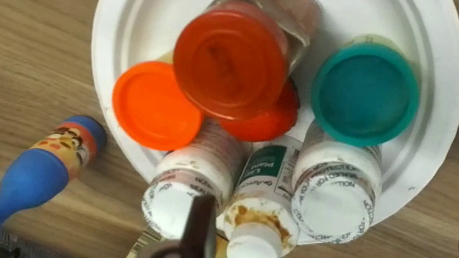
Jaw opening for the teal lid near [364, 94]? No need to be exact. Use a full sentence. The physical width of the teal lid near [364, 94] comes out to 5 centimeters.
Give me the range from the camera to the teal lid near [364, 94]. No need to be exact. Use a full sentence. The camera sees the teal lid near [364, 94] at a depth of 22 centimeters.
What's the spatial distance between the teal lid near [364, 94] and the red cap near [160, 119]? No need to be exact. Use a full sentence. distance from the teal lid near [364, 94] to the red cap near [160, 119] is roughly 11 centimeters
